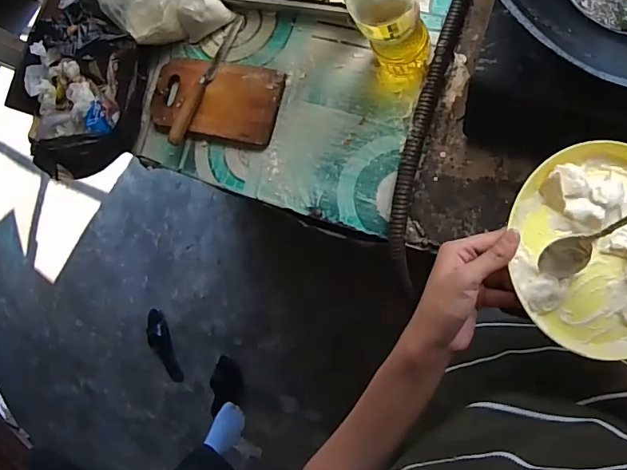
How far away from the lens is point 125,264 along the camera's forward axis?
1687mm

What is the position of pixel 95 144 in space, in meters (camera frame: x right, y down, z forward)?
(-0.336, -0.117, 0.681)

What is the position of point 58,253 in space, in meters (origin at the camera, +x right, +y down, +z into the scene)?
(-1.044, 0.115, 1.793)

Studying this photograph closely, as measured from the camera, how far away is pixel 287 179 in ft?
2.256

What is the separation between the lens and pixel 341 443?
0.385m

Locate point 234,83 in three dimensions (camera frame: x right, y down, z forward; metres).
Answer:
(-0.122, -0.210, 0.686)

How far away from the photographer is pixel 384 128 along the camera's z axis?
25.28 inches

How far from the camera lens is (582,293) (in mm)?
349

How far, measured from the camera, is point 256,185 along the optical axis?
2.298 feet

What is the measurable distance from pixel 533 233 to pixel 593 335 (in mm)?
98

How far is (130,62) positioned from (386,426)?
1.976 ft

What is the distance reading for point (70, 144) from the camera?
0.657 metres

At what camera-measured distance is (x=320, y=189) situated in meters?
0.671

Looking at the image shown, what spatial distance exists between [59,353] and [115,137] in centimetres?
147.2

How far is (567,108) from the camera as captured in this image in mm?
501
